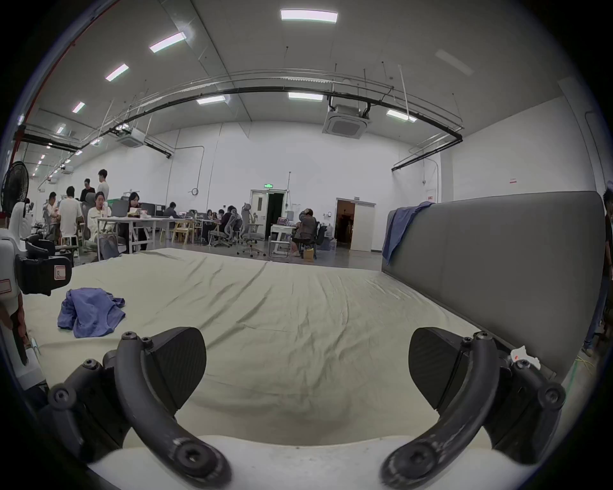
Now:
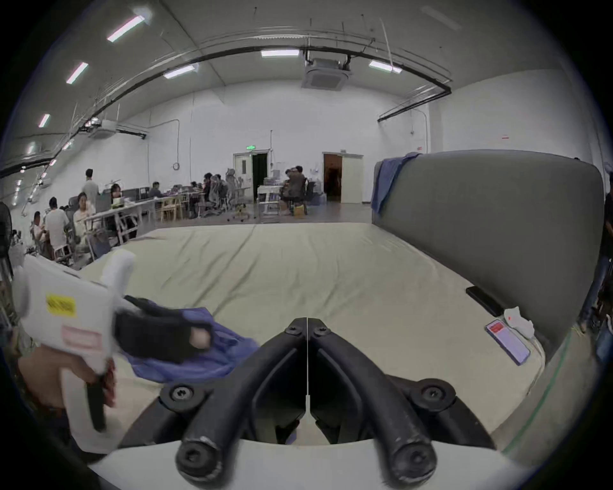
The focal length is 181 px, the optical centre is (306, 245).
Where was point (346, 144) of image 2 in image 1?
[359, 192]
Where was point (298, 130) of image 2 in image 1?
[316, 175]
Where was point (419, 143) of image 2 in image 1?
[430, 192]
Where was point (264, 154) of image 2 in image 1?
[281, 194]
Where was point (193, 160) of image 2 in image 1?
[212, 189]
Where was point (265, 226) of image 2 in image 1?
[276, 264]
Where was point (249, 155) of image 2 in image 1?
[266, 193]
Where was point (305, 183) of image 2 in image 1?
[317, 227]
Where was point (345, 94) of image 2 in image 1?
[362, 143]
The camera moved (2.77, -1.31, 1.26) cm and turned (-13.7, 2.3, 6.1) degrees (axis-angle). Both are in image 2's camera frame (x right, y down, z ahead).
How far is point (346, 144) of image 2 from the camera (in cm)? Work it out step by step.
Same point in image 1: (359, 192)
Lens distortion: too large to triangulate
Depth: about 641.9 cm
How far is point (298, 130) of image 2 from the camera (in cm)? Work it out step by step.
Same point in image 1: (316, 175)
Lens distortion: too large to triangulate
Depth: about 610.9 cm
